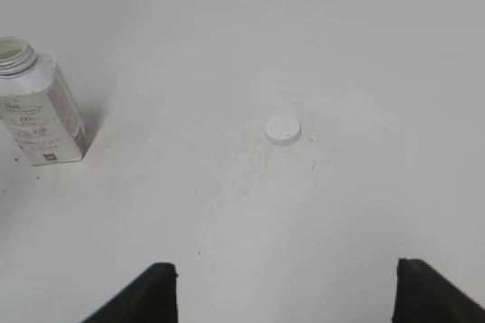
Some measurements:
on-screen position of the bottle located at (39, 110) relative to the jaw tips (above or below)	above
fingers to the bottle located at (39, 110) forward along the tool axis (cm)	29.5
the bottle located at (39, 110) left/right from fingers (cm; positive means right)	-21.1
